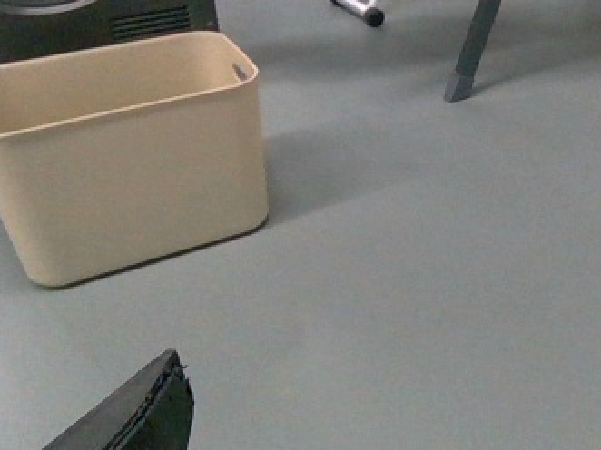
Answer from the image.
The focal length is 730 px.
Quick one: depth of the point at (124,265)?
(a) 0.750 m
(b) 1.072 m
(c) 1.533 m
b
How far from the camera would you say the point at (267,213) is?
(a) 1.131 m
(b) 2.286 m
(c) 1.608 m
a
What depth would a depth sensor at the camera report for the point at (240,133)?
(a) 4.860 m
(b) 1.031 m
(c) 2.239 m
b
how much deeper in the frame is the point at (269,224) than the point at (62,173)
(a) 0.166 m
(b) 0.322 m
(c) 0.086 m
a
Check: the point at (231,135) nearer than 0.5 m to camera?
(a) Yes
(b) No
b
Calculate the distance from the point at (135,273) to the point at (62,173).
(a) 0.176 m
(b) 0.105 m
a
